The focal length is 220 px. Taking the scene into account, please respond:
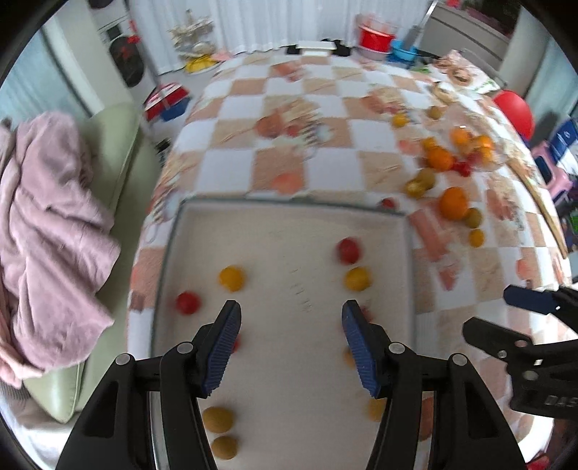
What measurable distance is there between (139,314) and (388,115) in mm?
420

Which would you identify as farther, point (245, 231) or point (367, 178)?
point (367, 178)

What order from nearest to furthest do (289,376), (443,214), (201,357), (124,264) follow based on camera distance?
(201,357) → (289,376) → (443,214) → (124,264)

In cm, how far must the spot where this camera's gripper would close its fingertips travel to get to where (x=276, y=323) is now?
5.8

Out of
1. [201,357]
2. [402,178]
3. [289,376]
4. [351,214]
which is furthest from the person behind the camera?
[402,178]

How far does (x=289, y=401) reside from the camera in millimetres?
156

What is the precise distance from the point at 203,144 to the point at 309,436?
0.347 m

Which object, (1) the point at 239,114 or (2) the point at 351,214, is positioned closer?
(2) the point at 351,214

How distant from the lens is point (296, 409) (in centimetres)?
15.3

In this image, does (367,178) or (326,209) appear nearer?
(326,209)

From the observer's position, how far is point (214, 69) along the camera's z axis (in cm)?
139.3

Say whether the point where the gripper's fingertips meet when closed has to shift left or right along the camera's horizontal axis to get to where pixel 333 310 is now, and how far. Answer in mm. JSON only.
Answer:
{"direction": "right", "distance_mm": 37}

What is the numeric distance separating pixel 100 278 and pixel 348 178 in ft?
1.670

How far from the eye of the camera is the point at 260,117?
0.277m

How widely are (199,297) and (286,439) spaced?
153 mm

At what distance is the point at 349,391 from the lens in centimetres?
15.7

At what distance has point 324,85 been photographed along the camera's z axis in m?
0.309

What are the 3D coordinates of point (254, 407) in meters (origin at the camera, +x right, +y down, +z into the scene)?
(-0.032, 0.137, 0.154)

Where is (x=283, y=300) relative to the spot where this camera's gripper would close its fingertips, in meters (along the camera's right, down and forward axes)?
(-0.006, 0.011, 0.055)

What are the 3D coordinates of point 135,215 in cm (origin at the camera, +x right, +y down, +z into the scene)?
(-48.4, -9.7, 56.5)

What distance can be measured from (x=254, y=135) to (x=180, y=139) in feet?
0.360

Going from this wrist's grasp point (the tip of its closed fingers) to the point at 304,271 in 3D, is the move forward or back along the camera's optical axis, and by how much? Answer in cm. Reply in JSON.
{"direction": "forward", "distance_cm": 6.4}

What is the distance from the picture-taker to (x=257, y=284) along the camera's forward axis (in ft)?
0.627

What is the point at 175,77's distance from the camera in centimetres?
142.4

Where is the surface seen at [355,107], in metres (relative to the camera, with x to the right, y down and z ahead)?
(0.098, -0.214, 0.285)

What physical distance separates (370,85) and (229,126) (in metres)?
0.270

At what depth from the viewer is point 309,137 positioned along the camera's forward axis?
25.9cm
